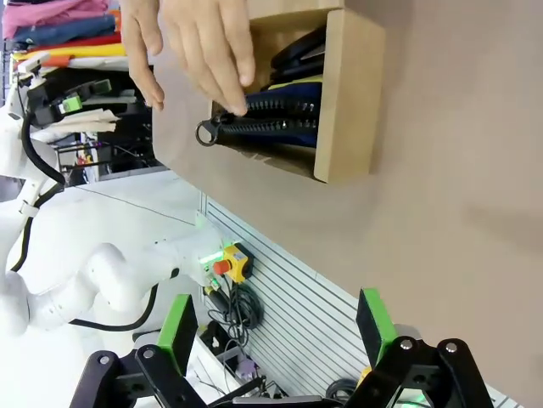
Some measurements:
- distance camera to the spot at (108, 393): 3.1in
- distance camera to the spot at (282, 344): 32.4in
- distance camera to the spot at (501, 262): 10.0in
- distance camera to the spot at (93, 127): 62.8in
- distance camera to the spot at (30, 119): 17.2in
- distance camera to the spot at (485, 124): 9.5in
